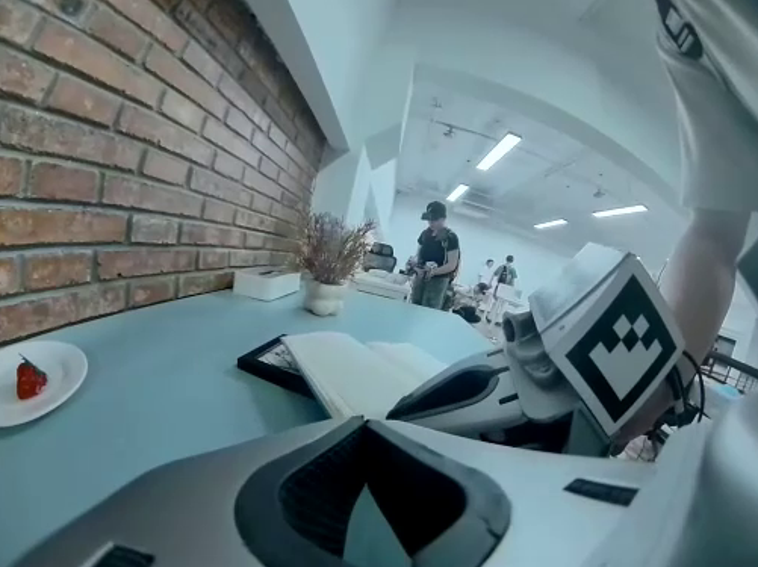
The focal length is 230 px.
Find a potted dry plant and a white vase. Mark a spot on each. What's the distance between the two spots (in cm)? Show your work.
Potted dry plant: pixel (332, 250), depth ≈ 51.3 cm
White vase: pixel (326, 298), depth ≈ 54.8 cm
Offset in the image plane ≈ 11.2 cm
Depth offset = 54.8 - 51.3 = 3.5 cm
Straight-line distance = √(offset in the image plane² + depth offset²) = √(11.2² + 3.5²) = 11.7 cm
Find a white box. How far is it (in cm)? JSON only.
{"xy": [265, 285], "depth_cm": 56.1}
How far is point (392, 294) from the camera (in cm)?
158.0
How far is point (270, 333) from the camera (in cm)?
39.5
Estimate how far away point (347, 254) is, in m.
0.537
